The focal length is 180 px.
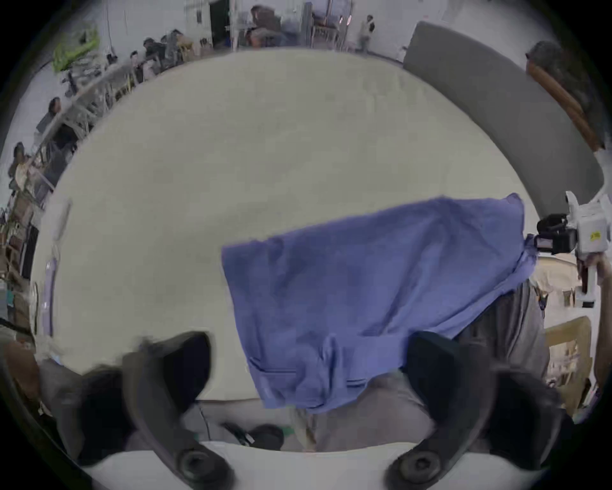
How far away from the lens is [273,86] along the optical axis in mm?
291

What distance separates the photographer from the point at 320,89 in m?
0.30

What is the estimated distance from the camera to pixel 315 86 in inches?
11.79

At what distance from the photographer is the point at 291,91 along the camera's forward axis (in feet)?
0.96
